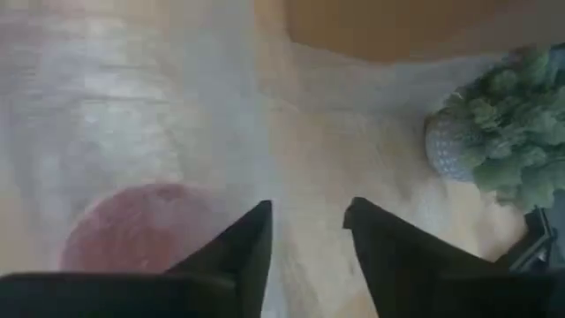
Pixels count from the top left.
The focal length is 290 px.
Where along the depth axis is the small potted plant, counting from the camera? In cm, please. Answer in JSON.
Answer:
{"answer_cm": 26.1}
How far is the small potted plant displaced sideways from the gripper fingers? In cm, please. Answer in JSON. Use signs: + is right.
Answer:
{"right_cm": 18.6}
